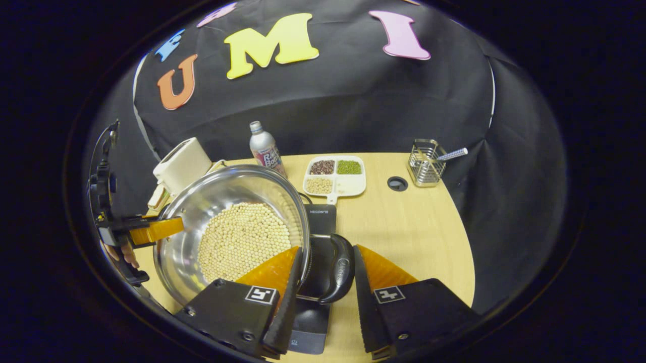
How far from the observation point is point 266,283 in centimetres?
7.9

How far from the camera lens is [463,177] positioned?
645 mm

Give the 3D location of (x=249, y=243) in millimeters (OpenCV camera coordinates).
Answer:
(-109, 95, 203)

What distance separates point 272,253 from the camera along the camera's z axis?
0.188 metres

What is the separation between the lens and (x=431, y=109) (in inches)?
17.68

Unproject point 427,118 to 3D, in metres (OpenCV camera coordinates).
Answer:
(0.392, -0.290, 0.479)

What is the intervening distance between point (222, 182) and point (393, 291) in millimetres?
285

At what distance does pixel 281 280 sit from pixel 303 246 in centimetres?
5.1

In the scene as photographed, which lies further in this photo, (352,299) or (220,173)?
(220,173)

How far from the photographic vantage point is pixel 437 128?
0.495 meters

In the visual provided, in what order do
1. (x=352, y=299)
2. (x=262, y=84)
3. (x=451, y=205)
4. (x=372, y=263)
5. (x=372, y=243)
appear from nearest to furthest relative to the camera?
1. (x=372, y=263)
2. (x=352, y=299)
3. (x=372, y=243)
4. (x=451, y=205)
5. (x=262, y=84)

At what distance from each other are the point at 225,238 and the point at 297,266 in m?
0.173

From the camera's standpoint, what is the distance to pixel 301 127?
0.590m

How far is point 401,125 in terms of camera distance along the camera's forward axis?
0.530 meters

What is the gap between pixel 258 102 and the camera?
51.5cm

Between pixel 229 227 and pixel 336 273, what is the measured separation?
0.651 feet

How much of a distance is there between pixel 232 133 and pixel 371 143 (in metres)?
0.604

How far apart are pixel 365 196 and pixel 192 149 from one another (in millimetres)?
658

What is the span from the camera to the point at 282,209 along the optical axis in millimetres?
221

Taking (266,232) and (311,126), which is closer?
(266,232)

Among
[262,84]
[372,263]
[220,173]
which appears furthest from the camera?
[262,84]

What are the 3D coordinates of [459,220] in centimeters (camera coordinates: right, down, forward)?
(32.0, 9.5, 27.9)

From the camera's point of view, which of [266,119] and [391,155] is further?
[266,119]
